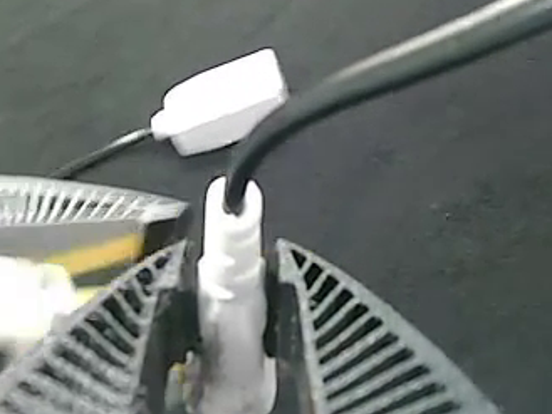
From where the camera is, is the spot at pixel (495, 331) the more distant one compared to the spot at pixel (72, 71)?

Nope

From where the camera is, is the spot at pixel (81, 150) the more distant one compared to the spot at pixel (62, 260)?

Yep

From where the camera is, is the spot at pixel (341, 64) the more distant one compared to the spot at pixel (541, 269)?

Yep

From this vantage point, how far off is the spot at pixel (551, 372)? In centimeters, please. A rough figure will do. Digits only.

23

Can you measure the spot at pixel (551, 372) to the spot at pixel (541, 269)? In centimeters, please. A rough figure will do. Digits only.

4

